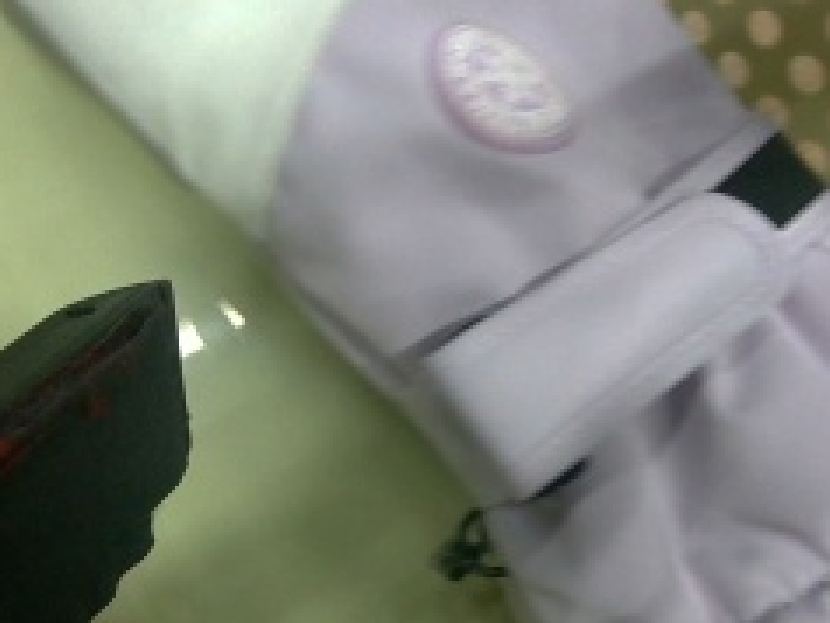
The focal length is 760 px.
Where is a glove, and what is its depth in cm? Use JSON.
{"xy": [372, 36], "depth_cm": 13.5}
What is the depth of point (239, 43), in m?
0.135
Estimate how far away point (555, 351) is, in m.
0.122
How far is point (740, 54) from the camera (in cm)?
18.9
